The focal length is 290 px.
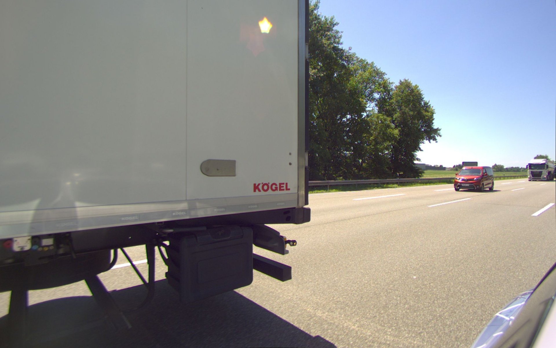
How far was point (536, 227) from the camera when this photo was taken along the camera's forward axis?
749 centimetres

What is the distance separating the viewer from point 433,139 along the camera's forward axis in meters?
48.1

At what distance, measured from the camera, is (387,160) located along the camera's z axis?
40.8 metres

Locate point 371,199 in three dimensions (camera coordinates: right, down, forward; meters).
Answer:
(5.09, 1.43, 14.96)

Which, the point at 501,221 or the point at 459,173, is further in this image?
the point at 459,173

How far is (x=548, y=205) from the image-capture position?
12218 millimetres

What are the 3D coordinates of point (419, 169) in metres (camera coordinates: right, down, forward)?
(23.18, -0.14, 45.89)

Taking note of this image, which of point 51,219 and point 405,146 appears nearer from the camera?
point 51,219

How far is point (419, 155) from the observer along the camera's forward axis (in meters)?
47.4

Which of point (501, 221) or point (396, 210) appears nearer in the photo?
point (501, 221)

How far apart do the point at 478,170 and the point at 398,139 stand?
21173 millimetres

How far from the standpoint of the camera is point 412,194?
17727mm

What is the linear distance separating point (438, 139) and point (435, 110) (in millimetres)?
4445

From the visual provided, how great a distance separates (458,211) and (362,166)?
101ft

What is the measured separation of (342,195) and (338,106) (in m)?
14.1

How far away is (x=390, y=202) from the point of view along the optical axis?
1323 centimetres

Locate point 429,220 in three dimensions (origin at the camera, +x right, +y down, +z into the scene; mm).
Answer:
(4635, 1429, 8607)

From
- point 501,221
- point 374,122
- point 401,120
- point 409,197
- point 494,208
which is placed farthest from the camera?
point 401,120

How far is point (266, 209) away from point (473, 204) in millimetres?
9307

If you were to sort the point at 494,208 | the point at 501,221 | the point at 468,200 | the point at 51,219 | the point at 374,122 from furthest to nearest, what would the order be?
the point at 374,122 → the point at 468,200 → the point at 494,208 → the point at 501,221 → the point at 51,219

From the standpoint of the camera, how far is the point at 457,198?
50.1ft

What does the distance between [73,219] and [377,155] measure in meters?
41.3

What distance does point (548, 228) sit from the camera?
291 inches
